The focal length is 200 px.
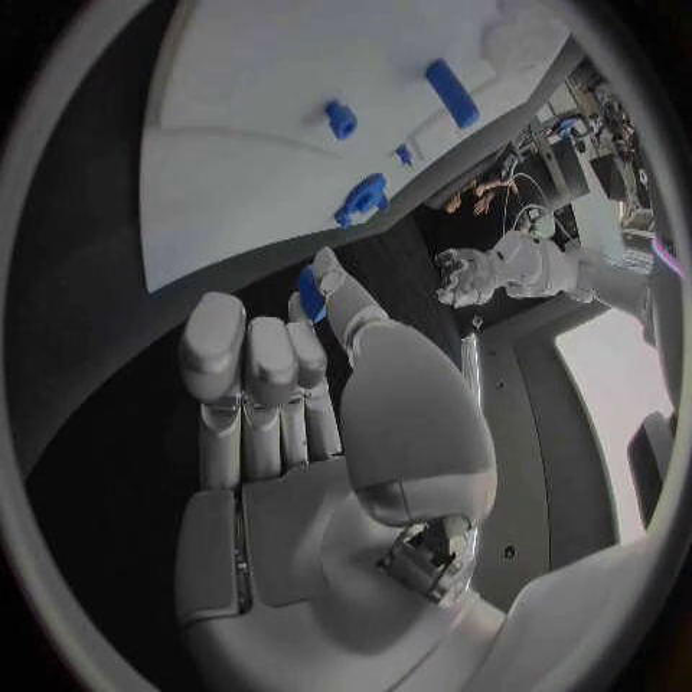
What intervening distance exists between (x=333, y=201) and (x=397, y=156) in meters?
0.089

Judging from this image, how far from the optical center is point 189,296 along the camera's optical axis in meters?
0.164

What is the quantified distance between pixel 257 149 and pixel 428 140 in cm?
20.1

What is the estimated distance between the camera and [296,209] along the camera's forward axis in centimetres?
17.0

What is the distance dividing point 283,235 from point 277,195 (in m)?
0.073

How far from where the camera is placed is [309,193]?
15.9cm

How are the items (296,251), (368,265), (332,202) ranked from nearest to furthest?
(332,202)
(296,251)
(368,265)

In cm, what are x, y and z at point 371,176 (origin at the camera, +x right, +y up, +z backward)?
(3.7, 16.2, -19.8)

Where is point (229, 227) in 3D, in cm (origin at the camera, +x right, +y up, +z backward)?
(-8.4, 7.2, -12.3)

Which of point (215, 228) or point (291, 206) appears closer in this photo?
point (215, 228)

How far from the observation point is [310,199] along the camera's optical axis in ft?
0.557

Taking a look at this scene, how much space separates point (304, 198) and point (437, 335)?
204.8cm

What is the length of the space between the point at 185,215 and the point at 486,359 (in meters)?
2.987

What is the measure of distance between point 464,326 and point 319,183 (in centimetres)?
329.9

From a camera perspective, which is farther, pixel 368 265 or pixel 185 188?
pixel 368 265

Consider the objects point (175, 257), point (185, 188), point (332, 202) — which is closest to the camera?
point (185, 188)

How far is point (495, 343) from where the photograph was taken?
2.273 meters

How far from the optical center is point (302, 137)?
3.34 inches

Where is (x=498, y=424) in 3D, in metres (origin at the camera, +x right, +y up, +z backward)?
(1.629, -0.657, -1.550)

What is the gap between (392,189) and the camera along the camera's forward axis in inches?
11.57

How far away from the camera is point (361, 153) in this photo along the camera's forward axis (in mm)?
143

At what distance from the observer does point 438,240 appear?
8.265 ft

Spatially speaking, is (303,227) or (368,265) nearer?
(303,227)
